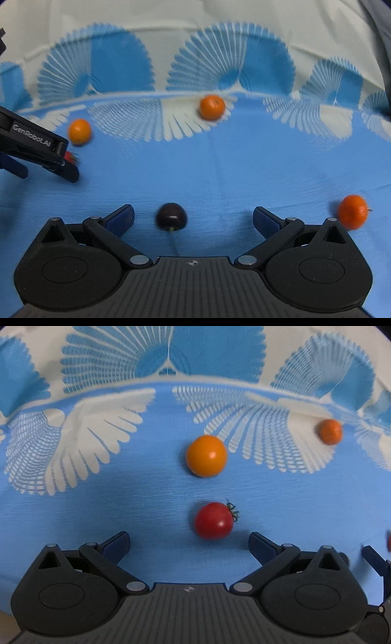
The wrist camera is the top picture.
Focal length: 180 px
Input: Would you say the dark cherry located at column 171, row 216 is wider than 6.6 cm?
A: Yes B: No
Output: B: No
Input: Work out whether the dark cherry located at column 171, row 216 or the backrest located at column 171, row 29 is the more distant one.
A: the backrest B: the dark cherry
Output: A: the backrest
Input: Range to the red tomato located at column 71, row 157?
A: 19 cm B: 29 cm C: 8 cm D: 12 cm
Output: A: 19 cm
